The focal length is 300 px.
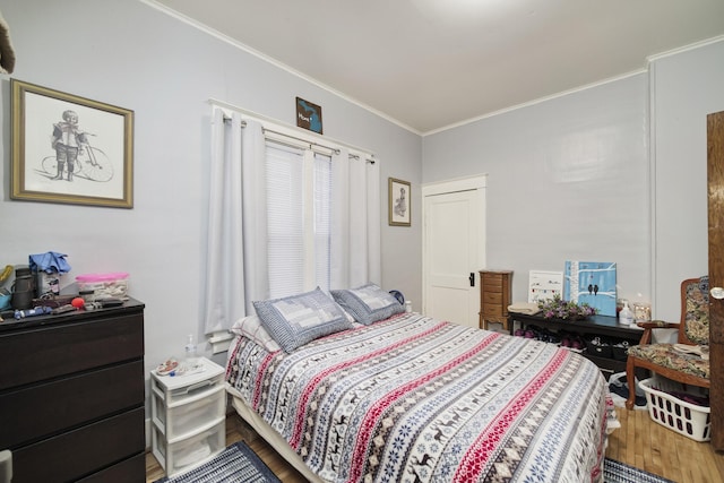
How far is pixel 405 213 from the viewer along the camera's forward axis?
397cm

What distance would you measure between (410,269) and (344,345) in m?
2.20

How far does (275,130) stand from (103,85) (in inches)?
43.7

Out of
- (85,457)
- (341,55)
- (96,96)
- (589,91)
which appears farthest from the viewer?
(589,91)

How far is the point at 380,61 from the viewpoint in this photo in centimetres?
258

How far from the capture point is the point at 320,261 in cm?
297

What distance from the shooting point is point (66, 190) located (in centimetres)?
165

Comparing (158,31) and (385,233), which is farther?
(385,233)

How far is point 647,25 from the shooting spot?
2.17m

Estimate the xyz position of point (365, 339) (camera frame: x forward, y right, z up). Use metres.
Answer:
(2.12, 0.03, -0.70)

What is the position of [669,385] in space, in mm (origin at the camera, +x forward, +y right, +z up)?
(2486, 2552, -1194)

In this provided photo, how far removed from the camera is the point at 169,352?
78.6 inches

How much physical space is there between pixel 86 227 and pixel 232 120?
116 centimetres

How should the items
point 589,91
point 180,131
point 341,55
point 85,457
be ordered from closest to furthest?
point 85,457 → point 180,131 → point 341,55 → point 589,91

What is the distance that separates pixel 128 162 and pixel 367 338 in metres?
1.91

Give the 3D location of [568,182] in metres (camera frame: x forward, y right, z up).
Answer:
(3.17, 2.19, 0.62)

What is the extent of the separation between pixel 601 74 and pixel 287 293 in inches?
140

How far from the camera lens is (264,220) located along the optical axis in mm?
2416

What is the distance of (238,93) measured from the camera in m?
2.37

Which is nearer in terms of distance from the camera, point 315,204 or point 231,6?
point 231,6

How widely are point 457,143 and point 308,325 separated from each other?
3.09 meters

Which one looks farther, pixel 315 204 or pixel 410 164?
pixel 410 164

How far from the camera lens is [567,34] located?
2.25 metres
